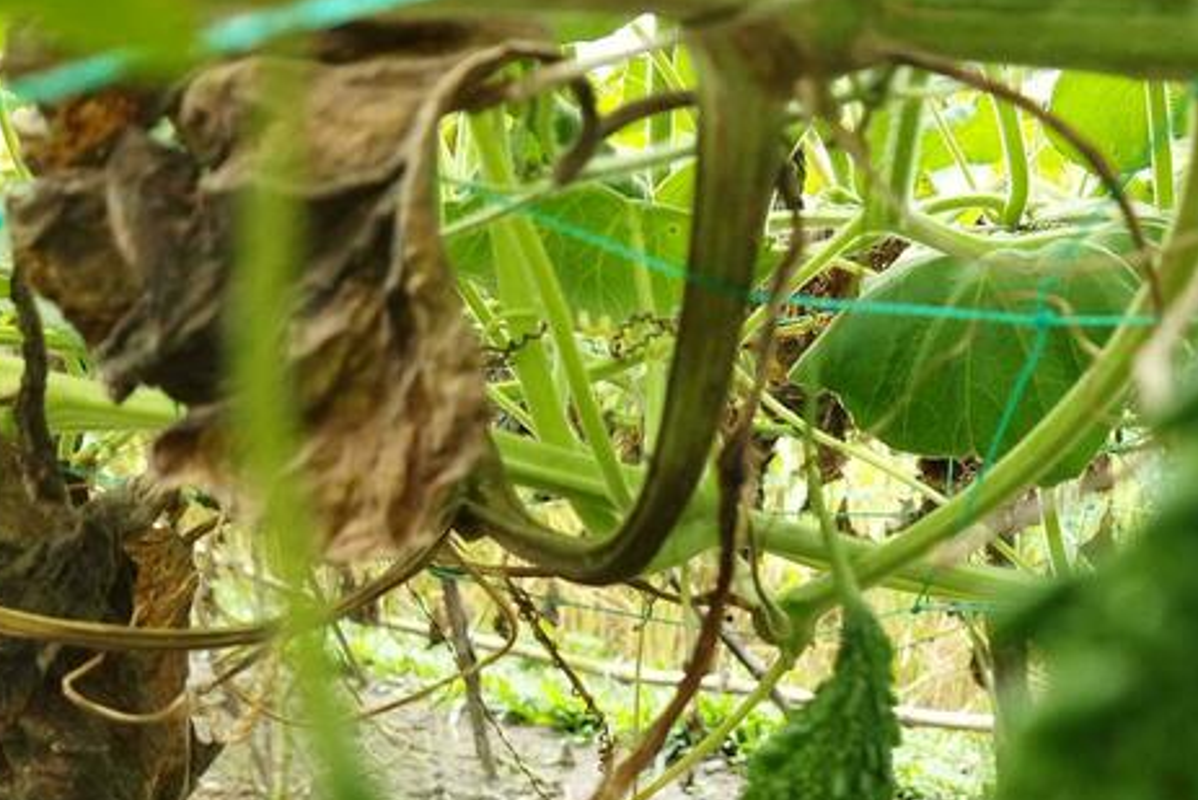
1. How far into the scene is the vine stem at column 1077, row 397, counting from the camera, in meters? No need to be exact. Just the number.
0.65
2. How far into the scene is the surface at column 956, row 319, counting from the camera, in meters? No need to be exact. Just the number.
1.01
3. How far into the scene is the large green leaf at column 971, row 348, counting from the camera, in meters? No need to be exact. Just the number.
1.03
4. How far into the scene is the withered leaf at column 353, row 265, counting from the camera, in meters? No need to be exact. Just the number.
0.56
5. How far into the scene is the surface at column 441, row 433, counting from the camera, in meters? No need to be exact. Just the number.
0.57
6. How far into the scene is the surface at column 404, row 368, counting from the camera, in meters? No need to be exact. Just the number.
0.57
